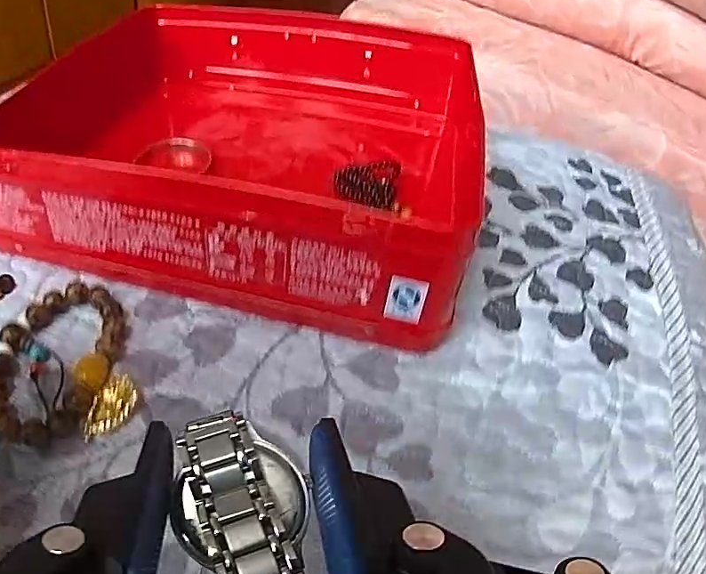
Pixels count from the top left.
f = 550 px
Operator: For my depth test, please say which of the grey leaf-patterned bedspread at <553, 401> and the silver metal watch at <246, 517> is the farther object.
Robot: The grey leaf-patterned bedspread.
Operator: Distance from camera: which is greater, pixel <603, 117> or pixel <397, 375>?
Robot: Pixel <603, 117>.
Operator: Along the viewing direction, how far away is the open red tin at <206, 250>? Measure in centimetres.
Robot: 21.5 cm.
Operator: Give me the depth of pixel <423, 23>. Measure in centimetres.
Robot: 74.4 cm.
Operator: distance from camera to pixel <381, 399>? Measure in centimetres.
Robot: 21.6 cm.
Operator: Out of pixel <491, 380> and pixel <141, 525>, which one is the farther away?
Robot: Pixel <491, 380>.
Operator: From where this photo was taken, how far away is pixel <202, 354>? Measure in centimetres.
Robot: 22.0 cm.
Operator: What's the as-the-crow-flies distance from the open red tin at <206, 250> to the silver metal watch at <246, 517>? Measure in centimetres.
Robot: 13.7 cm.
